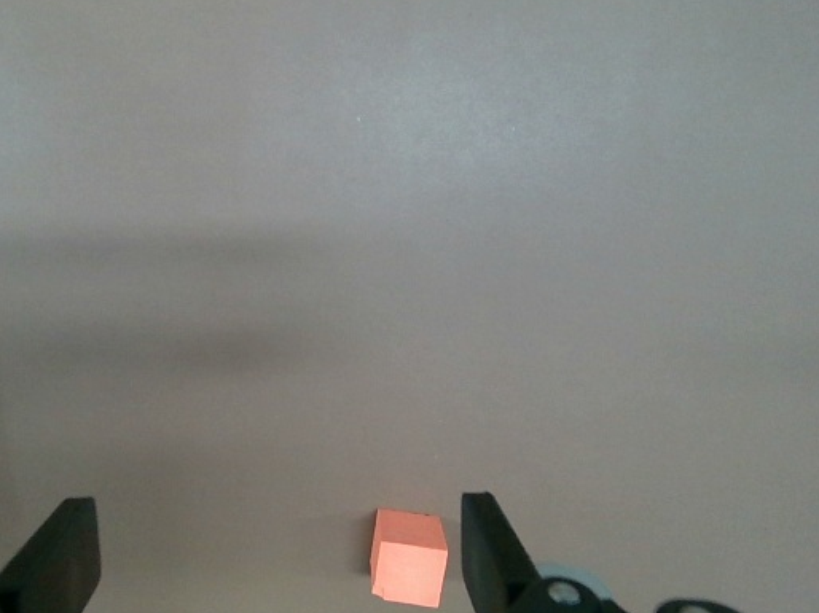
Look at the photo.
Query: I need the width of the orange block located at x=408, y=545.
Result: 6.6 centimetres
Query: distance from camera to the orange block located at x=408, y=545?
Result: 55.4 centimetres
